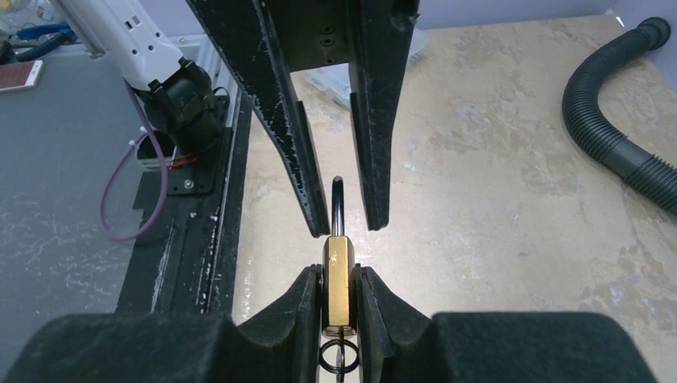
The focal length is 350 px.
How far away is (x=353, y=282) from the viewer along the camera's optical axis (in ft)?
0.40

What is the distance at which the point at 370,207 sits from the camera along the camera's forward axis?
5.23 inches

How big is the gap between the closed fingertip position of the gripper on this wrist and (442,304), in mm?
309

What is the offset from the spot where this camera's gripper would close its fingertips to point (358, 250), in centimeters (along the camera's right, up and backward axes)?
(2.1, -3.6, -31.1)

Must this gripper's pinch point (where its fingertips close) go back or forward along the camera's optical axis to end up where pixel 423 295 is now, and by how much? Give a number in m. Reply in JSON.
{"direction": "forward", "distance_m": 0.275}

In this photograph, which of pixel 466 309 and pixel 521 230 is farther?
pixel 521 230

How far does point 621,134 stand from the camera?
0.48 m

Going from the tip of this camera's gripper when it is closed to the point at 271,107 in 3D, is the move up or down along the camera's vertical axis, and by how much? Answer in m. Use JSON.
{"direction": "up", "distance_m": 0.065}

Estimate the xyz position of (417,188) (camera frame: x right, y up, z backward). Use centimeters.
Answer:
(10.4, 1.0, -49.9)

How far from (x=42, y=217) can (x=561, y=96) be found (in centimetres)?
83.4

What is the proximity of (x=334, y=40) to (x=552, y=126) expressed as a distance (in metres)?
0.52

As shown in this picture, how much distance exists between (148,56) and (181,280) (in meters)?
0.28

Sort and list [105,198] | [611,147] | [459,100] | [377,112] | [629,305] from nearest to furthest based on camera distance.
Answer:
1. [377,112]
2. [629,305]
3. [611,147]
4. [105,198]
5. [459,100]

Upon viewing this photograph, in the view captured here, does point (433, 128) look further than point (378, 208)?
Yes

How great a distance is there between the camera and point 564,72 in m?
0.60

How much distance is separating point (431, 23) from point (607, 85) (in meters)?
0.34

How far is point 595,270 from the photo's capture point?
0.42 metres

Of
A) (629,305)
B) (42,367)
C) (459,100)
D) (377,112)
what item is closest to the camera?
(42,367)

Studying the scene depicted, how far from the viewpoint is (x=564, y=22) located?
67.1cm

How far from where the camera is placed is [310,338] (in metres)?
0.07

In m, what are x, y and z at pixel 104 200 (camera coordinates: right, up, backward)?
(-0.358, -0.008, -0.513)

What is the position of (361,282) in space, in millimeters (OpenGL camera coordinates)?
(6, -30, -119)

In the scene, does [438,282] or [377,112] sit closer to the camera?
[377,112]

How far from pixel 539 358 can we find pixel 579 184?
55.3 centimetres

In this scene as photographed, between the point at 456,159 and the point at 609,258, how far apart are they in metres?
0.23

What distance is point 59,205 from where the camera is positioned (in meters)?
0.51

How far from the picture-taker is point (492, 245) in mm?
448
